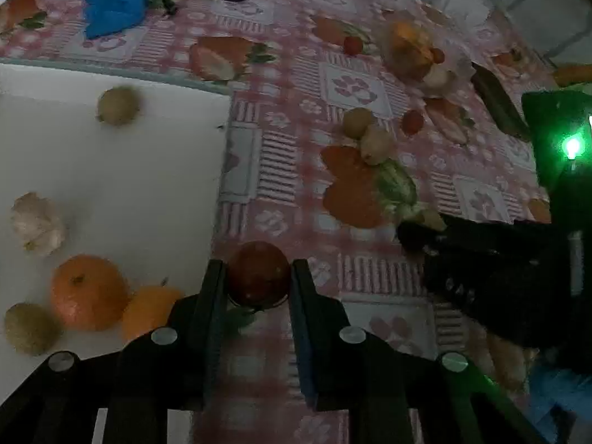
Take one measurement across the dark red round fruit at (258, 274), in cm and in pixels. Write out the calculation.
Actual size: about 2.4 cm
Edge pixels: (258, 241), (258, 310)
Apparent size = 310 - 241 = 69 px
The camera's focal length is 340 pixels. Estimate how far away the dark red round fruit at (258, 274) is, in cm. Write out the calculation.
Depth = focal length * actual size / apparent size = 340 * 2.4 / 69 = 11.8 cm
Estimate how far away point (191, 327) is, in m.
0.080
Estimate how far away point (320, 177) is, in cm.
24.1
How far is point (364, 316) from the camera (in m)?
0.185
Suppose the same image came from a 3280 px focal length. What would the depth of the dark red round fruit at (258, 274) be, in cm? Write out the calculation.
Depth = focal length * actual size / apparent size = 3280 * 2.4 / 69 = 114.1 cm
